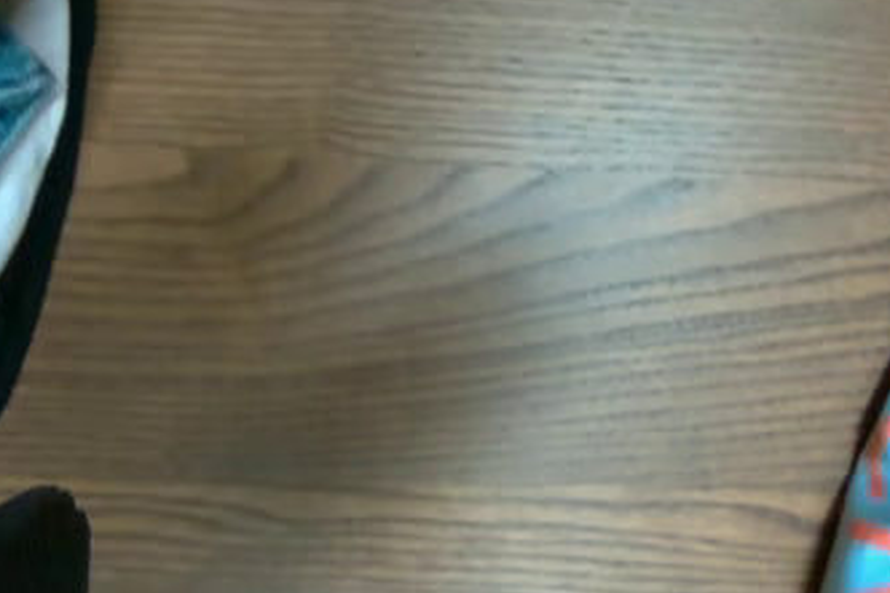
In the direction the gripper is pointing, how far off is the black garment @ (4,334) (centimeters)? 17.6 cm.
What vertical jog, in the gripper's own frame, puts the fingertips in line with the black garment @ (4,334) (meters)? Move 0.088 m down.
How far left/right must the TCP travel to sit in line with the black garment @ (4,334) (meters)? Probably 0.169 m to the left.
